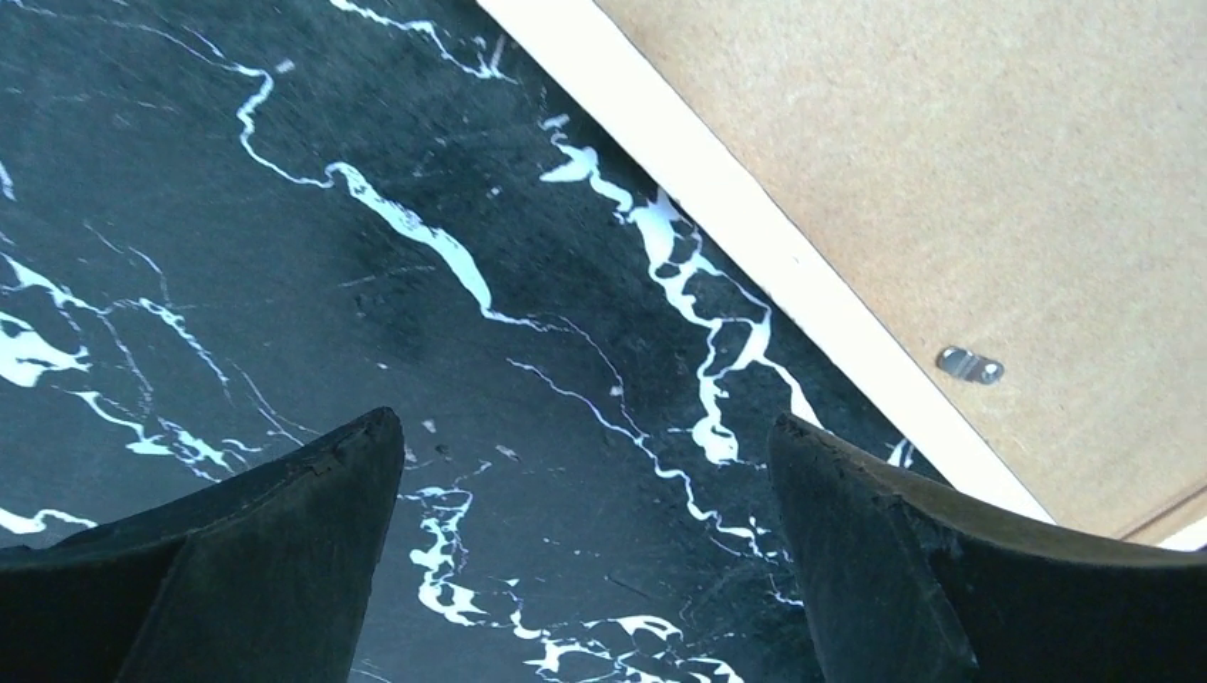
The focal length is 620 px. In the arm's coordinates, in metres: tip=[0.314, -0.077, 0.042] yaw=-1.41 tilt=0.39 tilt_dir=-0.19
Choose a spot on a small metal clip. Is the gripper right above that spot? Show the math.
Small metal clip: at (974, 369)
Where the gripper would land: (571, 370)
Error right in the image ≈ 0.114 m
Error up in the image ≈ -0.001 m
Image right, in the arm's axes = (cos(yaw), sin(yaw)) = (cos(-1.41), sin(-1.41)) = (0.160, -0.987)
Image up, in the arm's axes = (-sin(yaw), cos(yaw)) = (0.987, 0.160)
Move = error right × image right + error up × image up = 0.114 × (0.160, -0.987) + (-0.001) × (0.987, 0.160) = (0.017, -0.113) m
New position = tip + move = (0.314, -0.077) + (0.017, -0.113) = (0.331, -0.190) m
Distance to move = √(0.017² + (-0.113)²) = 0.114 m
Lined up (within 0.02 m)? 0.114 ≥ 0.02, so no
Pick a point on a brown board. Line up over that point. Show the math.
Brown board: at (965, 135)
Where the gripper would land: (571, 370)
Error right in the image ≈ 0.091 m
Error up in the image ≈ 0.062 m
Image right, in the arm's axes = (cos(yaw), sin(yaw)) = (cos(-1.41), sin(-1.41)) = (0.160, -0.987)
Image up, in the arm's axes = (-sin(yaw), cos(yaw)) = (0.987, 0.160)
Move = error right × image right + error up × image up = 0.091 × (0.160, -0.987) + 0.062 × (0.987, 0.160) = (0.076, -0.080) m
New position = tip + move = (0.314, -0.077) + (0.076, -0.080) = (0.390, -0.157) m
Distance to move = √(0.076² + (-0.080)²) = 0.110 m
Lined up to begin with (within 0.02 m)? 0.110 ≥ 0.02, so no
